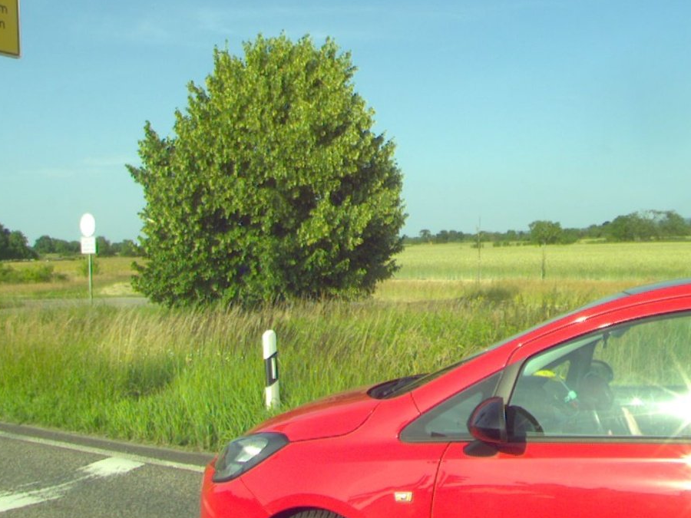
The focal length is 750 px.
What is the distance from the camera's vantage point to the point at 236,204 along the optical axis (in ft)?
57.2

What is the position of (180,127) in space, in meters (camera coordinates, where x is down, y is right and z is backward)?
(-3.05, -3.98, -18.00)

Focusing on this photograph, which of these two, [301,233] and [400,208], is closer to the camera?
[301,233]

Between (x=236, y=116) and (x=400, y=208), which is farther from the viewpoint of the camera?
(x=400, y=208)

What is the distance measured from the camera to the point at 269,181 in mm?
18558

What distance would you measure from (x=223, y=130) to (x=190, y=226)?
228 centimetres

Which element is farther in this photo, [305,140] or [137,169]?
[137,169]

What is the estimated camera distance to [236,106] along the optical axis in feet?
57.2

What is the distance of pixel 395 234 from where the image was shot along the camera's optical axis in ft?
64.5

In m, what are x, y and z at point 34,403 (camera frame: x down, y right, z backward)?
(1.48, -3.32, -7.92)

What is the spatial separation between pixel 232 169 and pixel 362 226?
132 inches

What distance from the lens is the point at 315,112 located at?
57.7 feet

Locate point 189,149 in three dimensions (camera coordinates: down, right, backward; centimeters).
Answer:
(-245, -363, -1736)

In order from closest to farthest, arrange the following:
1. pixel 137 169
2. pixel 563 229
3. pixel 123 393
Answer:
1. pixel 123 393
2. pixel 137 169
3. pixel 563 229

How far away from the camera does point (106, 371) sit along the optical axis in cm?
836

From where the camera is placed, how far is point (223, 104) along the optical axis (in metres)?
18.1

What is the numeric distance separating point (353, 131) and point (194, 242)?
468cm

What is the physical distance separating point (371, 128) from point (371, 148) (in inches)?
23.5

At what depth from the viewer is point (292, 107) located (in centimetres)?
1813

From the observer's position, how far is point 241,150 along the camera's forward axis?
1773 centimetres

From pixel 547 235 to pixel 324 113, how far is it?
24488mm

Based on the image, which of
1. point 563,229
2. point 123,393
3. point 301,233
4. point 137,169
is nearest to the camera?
point 123,393

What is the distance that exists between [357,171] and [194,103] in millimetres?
4204
